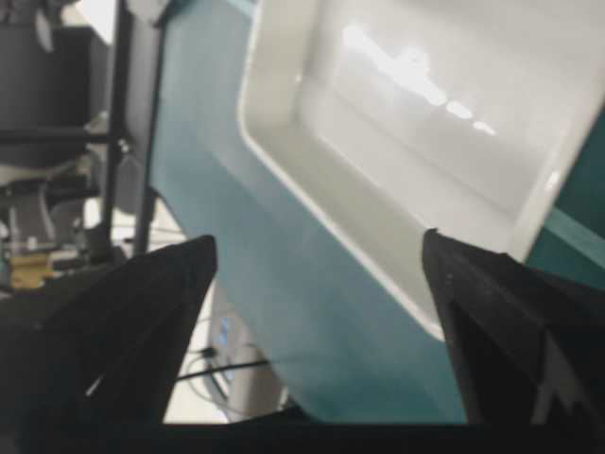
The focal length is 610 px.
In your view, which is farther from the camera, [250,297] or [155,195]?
[155,195]

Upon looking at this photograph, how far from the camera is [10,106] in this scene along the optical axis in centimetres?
176.7

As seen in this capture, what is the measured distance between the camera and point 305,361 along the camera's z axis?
0.503 m

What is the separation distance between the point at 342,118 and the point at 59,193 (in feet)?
5.490

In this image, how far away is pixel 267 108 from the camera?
47.1 cm

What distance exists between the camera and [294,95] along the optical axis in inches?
18.52

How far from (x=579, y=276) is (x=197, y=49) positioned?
18.28 inches

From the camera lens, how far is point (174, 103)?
0.690m

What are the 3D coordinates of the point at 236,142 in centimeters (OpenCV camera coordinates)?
(-5.7, -9.4, 56.8)

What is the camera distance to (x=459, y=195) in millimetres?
341

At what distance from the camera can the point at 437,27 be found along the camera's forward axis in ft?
1.125

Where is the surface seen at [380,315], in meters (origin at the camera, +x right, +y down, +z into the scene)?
(0.058, 0.051, 0.412)

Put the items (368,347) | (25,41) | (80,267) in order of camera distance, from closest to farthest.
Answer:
(368,347)
(80,267)
(25,41)

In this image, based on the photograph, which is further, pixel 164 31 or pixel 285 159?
pixel 164 31

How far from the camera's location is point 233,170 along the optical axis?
0.580 meters

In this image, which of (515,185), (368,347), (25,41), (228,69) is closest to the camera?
(515,185)

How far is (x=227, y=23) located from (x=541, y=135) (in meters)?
0.359

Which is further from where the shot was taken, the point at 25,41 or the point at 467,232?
the point at 25,41

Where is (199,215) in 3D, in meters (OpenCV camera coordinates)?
(-0.108, -0.030, 0.668)

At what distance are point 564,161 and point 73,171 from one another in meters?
4.126

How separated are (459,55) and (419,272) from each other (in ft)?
0.407

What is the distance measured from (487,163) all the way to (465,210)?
3.0 centimetres

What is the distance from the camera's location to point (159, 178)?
0.762 m
